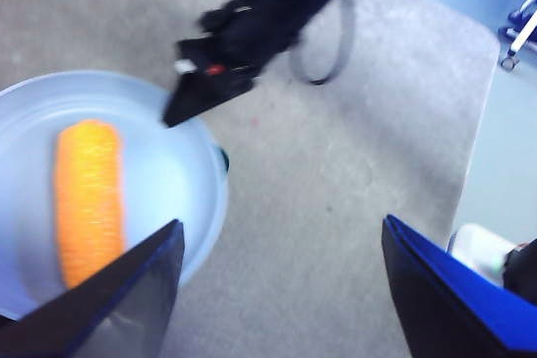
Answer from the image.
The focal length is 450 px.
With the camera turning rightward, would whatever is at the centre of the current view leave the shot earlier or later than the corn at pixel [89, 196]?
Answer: later
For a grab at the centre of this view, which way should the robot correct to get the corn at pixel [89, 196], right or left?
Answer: left
